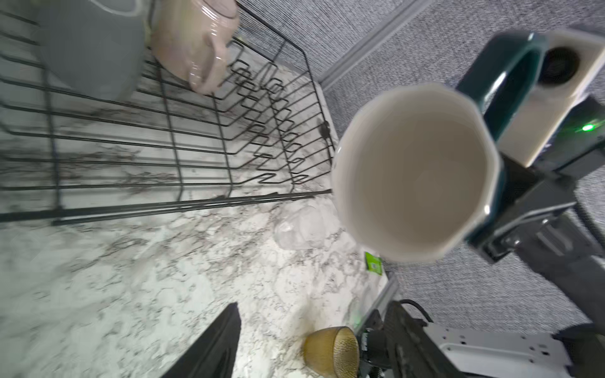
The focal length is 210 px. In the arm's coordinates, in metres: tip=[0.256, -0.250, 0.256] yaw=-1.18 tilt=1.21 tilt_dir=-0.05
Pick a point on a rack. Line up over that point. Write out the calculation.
Rack: at (173, 150)
Spot straight below the gripper: (145, 321)
Error right in the image ≈ -0.037 m (as if seen from straight overhead; perspective puts the point's pixel right of the landing spot)
Error up in the image ≈ 0.202 m
Image right, in the arm's axes = (cos(yaw), sin(yaw)) = (cos(-1.18), sin(-1.18)) = (0.381, -0.925)
Image up, in the arm's axes = (-sin(yaw), cos(yaw)) = (0.925, 0.381)
Move = error right × image right + error up × image up = -0.037 × (0.381, -0.925) + 0.202 × (0.925, 0.381) = (0.173, 0.111) m
New position = tip + move = (0.256, -0.250) + (0.173, 0.111) = (0.429, -0.139) m
Length of the move = √(0.173² + 0.111²) = 0.206 m
Lined up before moving (within 0.02 m)? 0.206 ≥ 0.02, so no
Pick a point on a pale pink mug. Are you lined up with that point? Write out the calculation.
Pale pink mug: at (196, 28)
Spot straight below the gripper: (145, 321)
Error right in the image ≈ -0.079 m (as if seen from straight overhead; perspective puts the point's pixel right of the landing spot)
Error up in the image ≈ 0.302 m
Image right, in the arm's axes = (cos(yaw), sin(yaw)) = (cos(-1.18), sin(-1.18)) = (0.381, -0.925)
Image up, in the arm's axes = (-sin(yaw), cos(yaw)) = (0.925, 0.381)
Move = error right × image right + error up × image up = -0.079 × (0.381, -0.925) + 0.302 × (0.925, 0.381) = (0.249, 0.188) m
New position = tip + move = (0.256, -0.250) + (0.249, 0.188) = (0.505, -0.062) m
Length of the move = √(0.249² + 0.188²) = 0.312 m
Lined up (within 0.02 m)? 0.312 ≥ 0.02, so no
